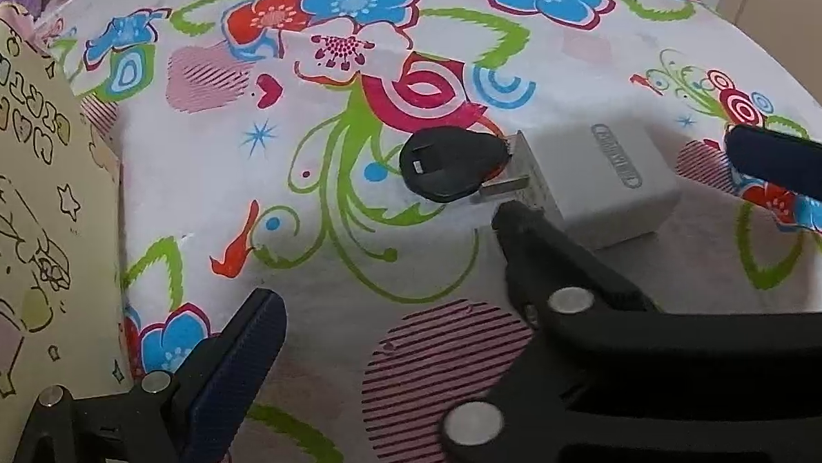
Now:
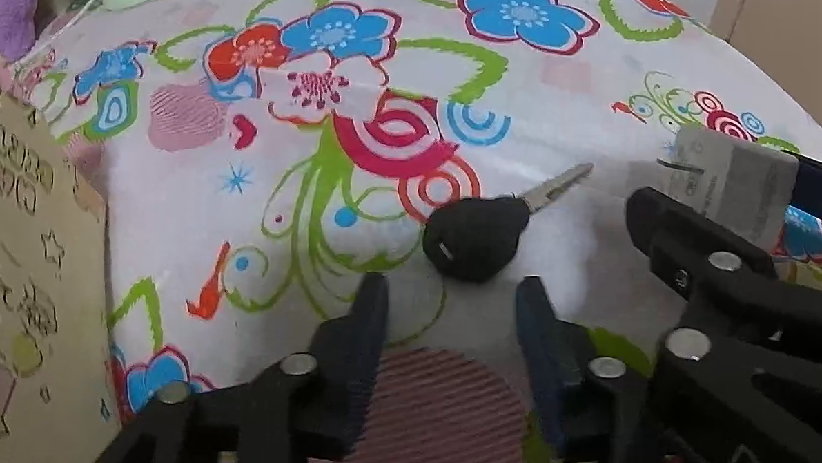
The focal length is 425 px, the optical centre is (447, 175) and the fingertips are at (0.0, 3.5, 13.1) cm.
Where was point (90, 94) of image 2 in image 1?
[102, 58]
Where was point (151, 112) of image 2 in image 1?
[168, 74]
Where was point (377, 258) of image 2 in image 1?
[407, 211]
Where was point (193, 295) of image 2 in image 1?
[218, 253]
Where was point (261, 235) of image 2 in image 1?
[288, 190]
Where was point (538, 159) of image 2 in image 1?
[564, 123]
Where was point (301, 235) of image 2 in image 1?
[330, 190]
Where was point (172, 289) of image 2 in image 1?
[196, 248]
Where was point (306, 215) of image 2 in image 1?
[335, 170]
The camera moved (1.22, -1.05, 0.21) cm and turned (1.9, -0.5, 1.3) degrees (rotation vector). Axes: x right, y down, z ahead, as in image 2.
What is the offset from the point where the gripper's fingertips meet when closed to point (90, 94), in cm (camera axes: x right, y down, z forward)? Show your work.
In image 1: (102, 58)
Lens distortion: too large to triangulate
Depth ≈ 20.7 cm
Right of the camera ≈ -24.0 cm
Down from the camera ≈ -5.5 cm
Offset = (right, down, depth) − fingertips = (-24.0, -5.5, 20.7) − (0.0, 3.5, 13.1) = (-24.0, -9.0, 7.6) cm
If I closed now, would that point be between the fingertips? no
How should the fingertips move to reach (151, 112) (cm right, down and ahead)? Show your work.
In image 1: (168, 74)
Lens distortion: too large to triangulate
Depth ≈ 19.0 cm
Right of the camera ≈ -16.2 cm
Down from the camera ≈ -3.4 cm
Offset = (right, down, depth) − fingertips = (-16.2, -3.4, 19.0) − (0.0, 3.5, 13.1) = (-16.2, -6.9, 5.9) cm
If I closed now, would that point be between the fingertips? no
